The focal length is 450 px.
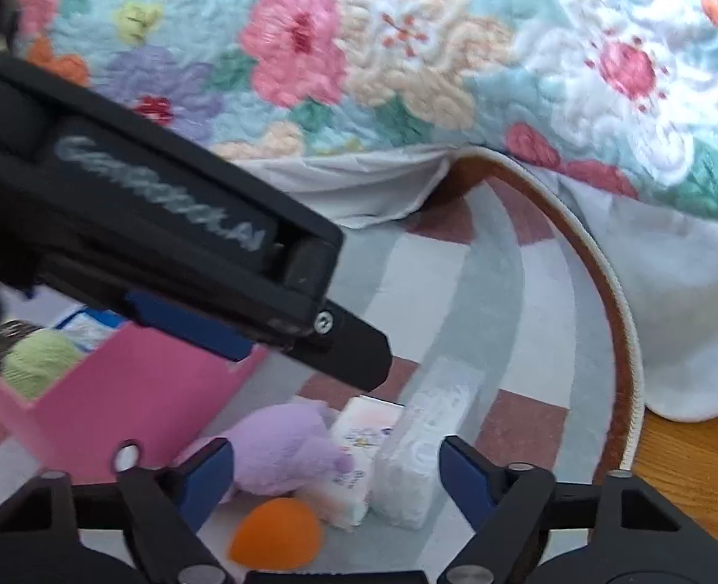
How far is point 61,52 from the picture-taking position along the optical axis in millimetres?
379

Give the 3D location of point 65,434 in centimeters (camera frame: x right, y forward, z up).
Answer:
(-15.1, 19.0, -7.0)

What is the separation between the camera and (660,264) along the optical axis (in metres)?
0.260

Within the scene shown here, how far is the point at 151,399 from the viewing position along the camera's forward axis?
0.248 metres

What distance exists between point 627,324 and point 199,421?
0.999 feet

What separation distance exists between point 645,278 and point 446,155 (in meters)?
0.201

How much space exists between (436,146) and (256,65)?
21.1 cm

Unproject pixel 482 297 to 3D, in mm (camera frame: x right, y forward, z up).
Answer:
(106, 382, -4)

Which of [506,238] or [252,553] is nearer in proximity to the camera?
[252,553]

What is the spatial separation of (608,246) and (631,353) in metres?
0.075

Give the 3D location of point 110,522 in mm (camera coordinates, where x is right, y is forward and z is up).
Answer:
(-51, 74, -46)

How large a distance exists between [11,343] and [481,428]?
0.362 m

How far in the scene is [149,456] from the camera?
25.1 cm

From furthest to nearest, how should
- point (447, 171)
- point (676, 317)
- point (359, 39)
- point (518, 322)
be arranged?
point (447, 171) → point (518, 322) → point (359, 39) → point (676, 317)

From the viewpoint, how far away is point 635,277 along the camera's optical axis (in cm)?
27.5

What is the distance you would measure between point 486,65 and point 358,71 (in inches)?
4.65

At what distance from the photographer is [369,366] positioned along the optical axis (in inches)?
4.97

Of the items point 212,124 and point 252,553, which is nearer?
point 252,553

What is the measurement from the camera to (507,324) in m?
0.361

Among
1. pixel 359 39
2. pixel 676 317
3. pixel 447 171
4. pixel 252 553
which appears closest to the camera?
pixel 252 553

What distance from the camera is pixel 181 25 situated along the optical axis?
1.307ft

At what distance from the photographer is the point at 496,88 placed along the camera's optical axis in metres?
0.276
